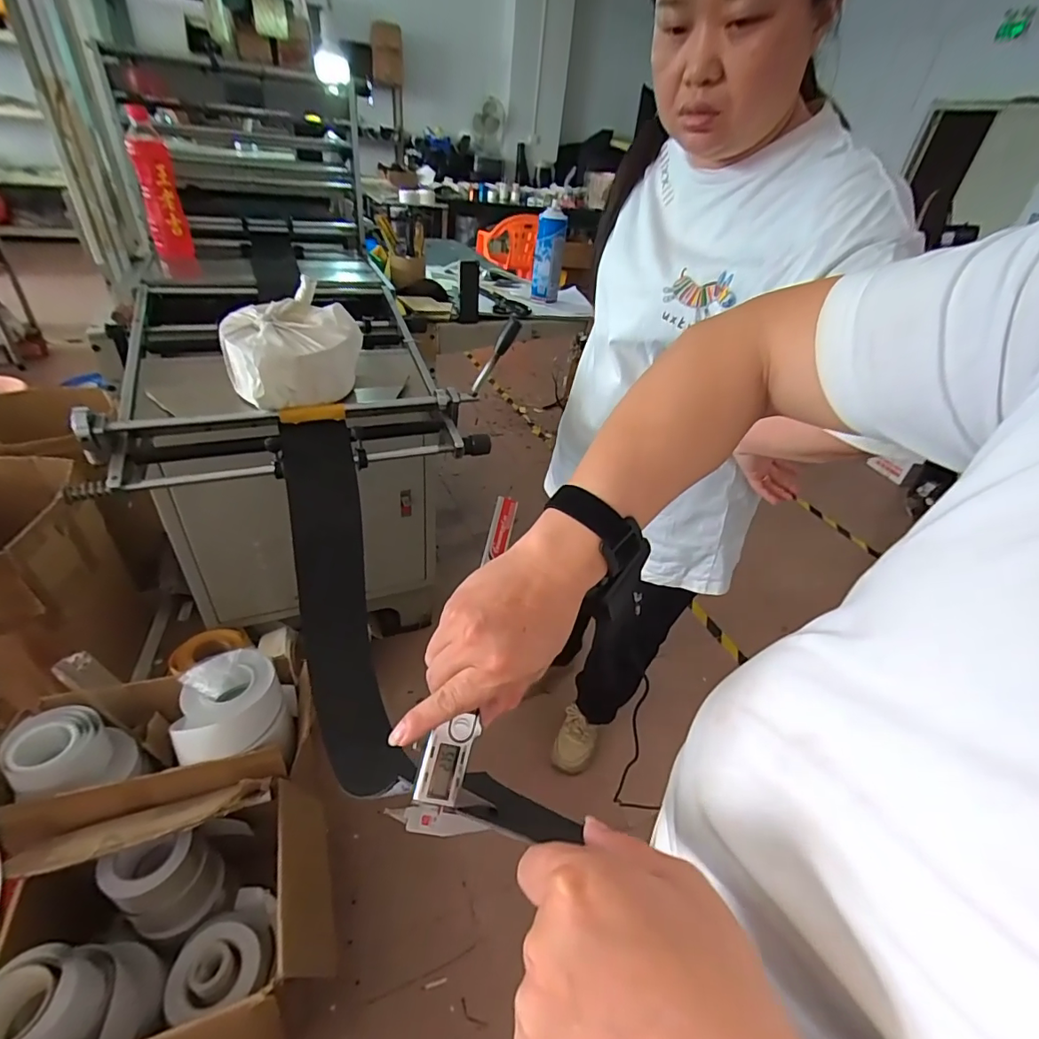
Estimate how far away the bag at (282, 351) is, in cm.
65.8
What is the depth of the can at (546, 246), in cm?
111.4
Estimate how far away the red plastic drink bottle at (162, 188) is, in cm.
92.9
